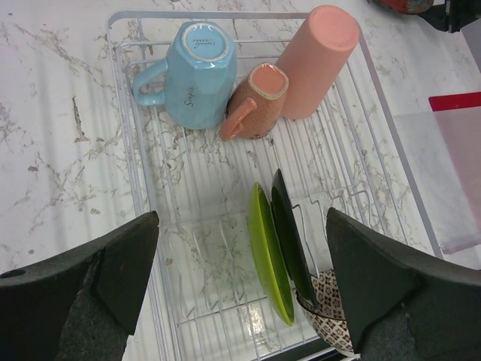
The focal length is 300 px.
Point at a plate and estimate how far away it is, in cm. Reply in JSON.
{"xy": [264, 242], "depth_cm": 24.9}
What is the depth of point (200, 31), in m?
0.293
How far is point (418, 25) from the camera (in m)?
0.590
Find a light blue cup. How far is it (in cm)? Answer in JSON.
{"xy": [199, 64], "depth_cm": 28.3}
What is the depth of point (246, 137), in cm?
38.7
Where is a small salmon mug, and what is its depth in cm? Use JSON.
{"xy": [256, 103], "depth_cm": 32.6}
